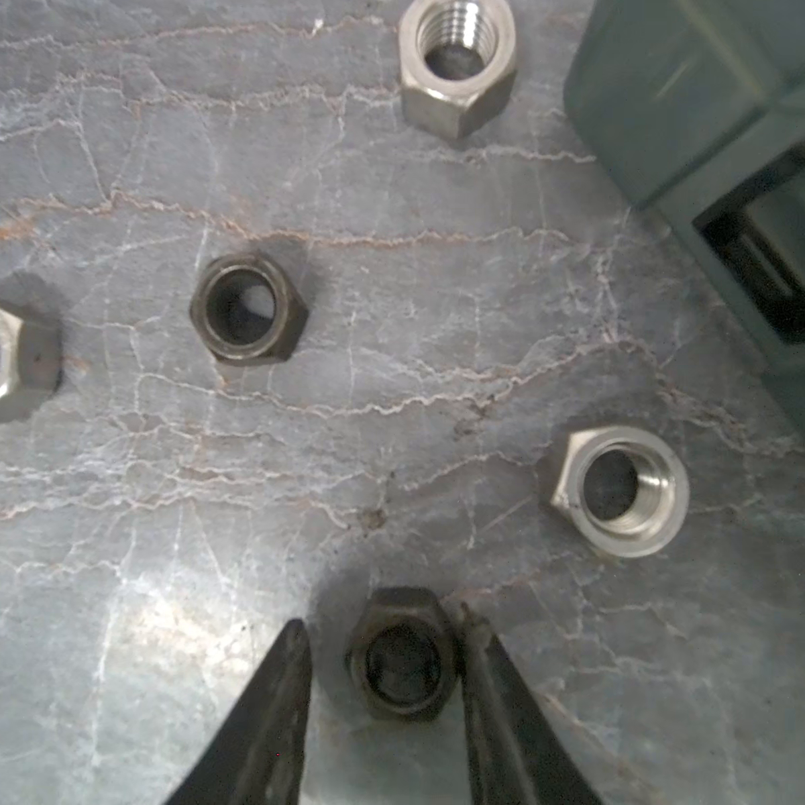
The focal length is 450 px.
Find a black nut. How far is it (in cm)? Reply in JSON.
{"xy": [247, 306], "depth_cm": 10.3}
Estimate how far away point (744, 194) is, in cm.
7.0
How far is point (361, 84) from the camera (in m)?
0.10
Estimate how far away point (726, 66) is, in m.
0.06
